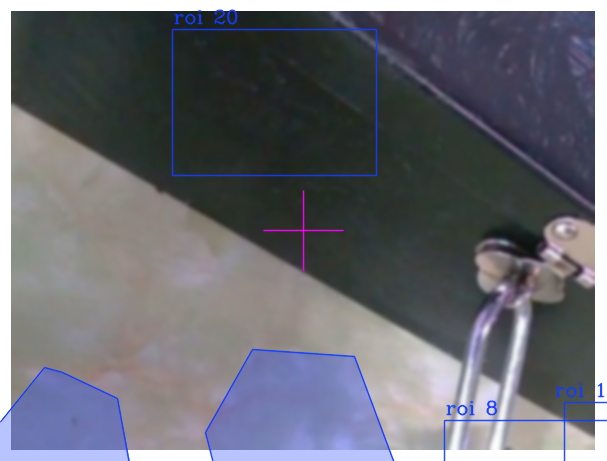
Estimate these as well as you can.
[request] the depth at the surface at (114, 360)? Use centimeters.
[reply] 16.9 centimeters
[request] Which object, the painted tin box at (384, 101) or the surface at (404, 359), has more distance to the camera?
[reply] the surface at (404, 359)
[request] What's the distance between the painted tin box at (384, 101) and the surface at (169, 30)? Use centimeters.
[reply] 4.1 centimeters
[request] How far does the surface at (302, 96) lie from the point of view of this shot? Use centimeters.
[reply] 13.6 centimeters
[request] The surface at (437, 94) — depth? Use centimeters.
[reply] 12.5 centimeters
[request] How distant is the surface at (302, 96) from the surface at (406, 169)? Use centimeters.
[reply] 2.6 centimeters
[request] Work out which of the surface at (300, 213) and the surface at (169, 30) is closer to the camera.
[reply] the surface at (169, 30)
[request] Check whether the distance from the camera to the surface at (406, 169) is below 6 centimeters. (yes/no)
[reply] no
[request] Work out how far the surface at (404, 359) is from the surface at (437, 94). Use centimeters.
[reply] 10.1 centimeters
